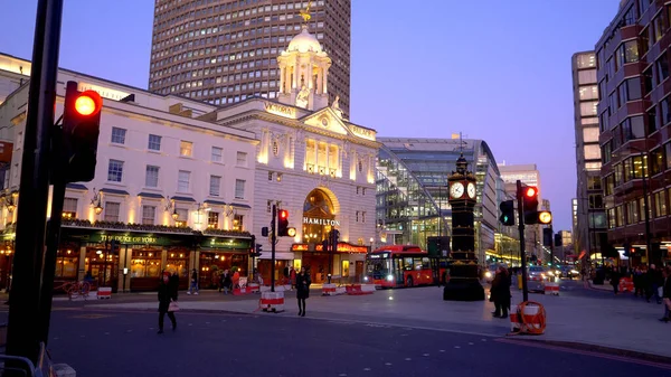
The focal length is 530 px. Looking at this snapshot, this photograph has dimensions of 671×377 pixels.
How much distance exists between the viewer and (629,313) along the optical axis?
20391mm

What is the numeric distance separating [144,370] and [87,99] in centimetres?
601

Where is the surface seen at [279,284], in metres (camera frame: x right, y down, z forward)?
(-4.72, 8.04, 44.19)

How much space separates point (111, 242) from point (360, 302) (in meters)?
17.2

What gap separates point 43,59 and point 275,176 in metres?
44.9

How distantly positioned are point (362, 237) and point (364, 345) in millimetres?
45332

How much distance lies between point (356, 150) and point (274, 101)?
11.5 m

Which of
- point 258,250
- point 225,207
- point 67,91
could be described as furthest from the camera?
point 225,207

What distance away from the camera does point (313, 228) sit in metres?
53.7

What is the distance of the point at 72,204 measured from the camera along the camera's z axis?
3588 centimetres

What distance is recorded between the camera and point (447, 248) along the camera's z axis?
126 feet

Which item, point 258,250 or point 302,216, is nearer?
point 258,250

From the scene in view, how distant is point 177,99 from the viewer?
55.7m

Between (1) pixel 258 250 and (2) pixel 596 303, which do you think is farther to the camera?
(1) pixel 258 250

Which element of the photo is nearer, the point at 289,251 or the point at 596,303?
the point at 596,303

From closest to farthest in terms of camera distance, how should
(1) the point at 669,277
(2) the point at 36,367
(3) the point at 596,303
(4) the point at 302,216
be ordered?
(2) the point at 36,367
(1) the point at 669,277
(3) the point at 596,303
(4) the point at 302,216

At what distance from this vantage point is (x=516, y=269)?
232ft

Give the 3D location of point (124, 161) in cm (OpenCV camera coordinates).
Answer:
(-1546, -197, 3875)

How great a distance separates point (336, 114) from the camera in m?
56.4

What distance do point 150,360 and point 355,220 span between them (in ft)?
155

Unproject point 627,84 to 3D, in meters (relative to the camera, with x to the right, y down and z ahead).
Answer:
(24.40, -8.68, 44.09)

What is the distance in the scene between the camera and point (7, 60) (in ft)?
165

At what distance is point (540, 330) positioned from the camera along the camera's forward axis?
551 inches
